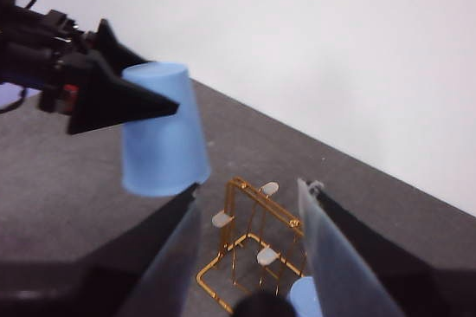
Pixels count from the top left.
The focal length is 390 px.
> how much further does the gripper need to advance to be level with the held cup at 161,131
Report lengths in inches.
8.5
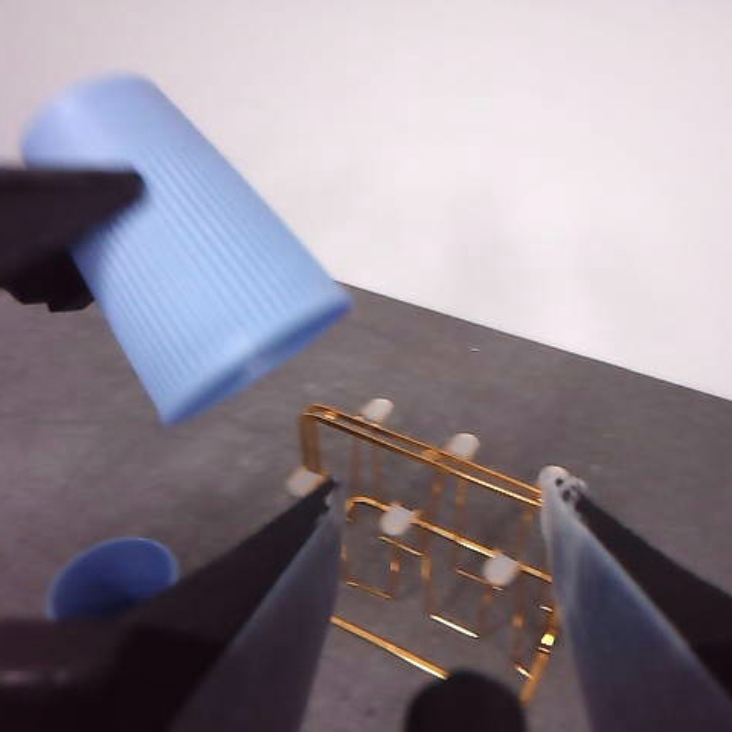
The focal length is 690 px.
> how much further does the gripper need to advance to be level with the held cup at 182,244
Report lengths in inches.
4.5
